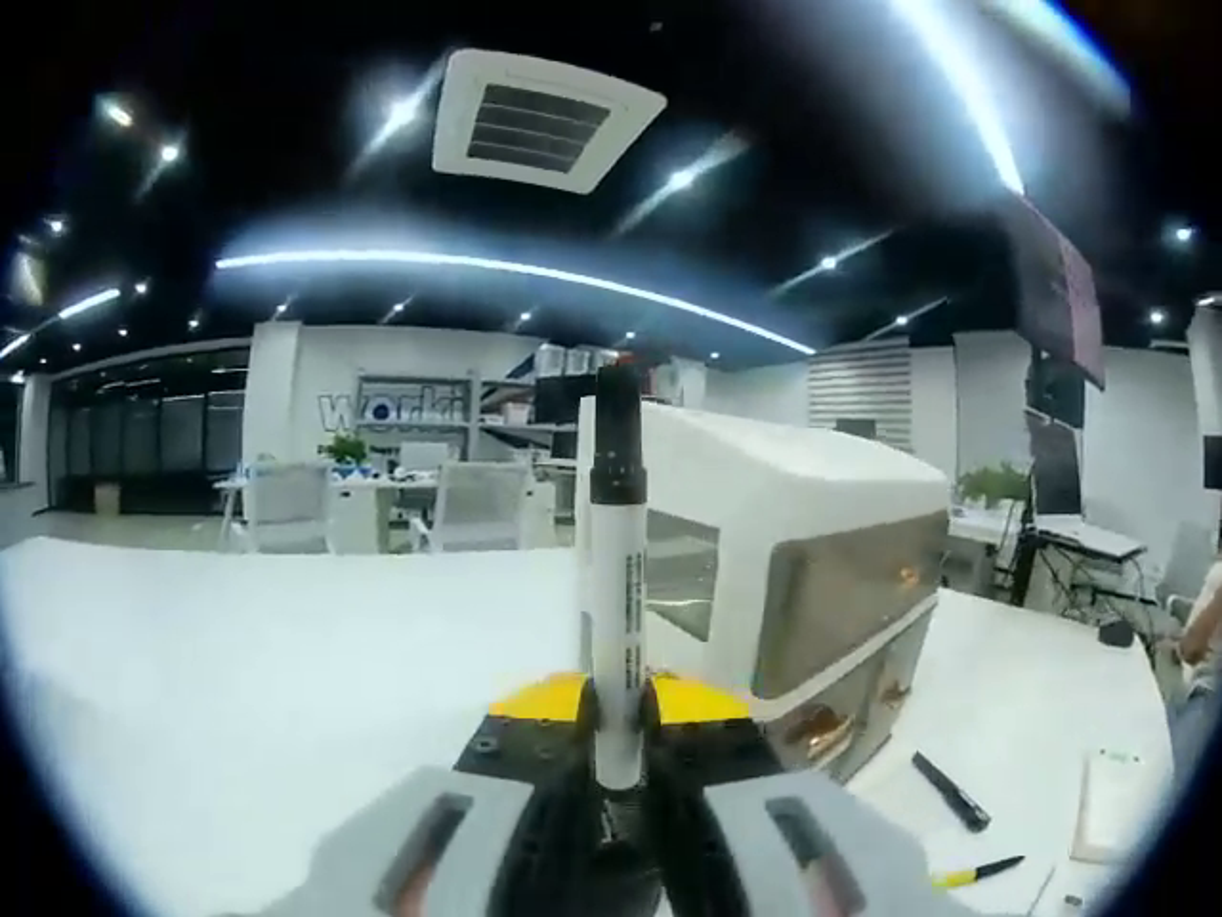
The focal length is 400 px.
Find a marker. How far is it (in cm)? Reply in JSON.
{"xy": [617, 472], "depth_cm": 9.3}
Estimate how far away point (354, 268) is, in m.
2.933
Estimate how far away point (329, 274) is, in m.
2.903
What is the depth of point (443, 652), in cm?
39.9
